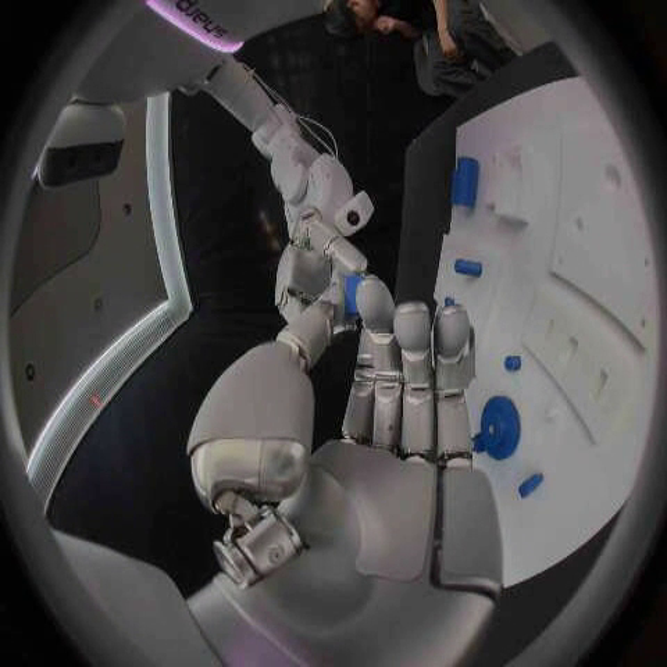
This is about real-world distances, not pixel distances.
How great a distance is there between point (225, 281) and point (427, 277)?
1.514 meters

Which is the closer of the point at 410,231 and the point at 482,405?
the point at 482,405

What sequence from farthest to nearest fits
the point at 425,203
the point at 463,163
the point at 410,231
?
the point at 410,231, the point at 425,203, the point at 463,163

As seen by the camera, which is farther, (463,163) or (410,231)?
(410,231)

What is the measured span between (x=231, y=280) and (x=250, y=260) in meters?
0.261

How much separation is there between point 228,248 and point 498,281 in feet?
5.144

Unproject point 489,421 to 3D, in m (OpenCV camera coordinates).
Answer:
(0.180, 0.083, 0.168)

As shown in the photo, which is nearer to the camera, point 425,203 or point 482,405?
point 482,405

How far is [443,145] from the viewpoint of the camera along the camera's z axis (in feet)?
0.918

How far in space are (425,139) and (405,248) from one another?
0.304 m

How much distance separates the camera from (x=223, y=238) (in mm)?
1227

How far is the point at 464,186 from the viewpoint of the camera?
197mm

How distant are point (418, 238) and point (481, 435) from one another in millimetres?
442

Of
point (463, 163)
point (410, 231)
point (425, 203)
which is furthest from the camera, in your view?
point (410, 231)

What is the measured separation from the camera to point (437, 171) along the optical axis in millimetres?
329

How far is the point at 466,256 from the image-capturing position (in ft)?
0.774

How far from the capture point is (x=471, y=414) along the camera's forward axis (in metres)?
0.234

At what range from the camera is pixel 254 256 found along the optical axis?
48.88 inches

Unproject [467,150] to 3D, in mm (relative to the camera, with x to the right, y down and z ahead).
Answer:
(209, -234, 199)

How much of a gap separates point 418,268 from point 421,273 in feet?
0.083

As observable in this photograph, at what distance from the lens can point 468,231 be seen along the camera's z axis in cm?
23.6

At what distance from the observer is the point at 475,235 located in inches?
8.62

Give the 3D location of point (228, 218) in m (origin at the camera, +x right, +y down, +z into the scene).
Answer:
(-0.788, -0.674, 1.141)
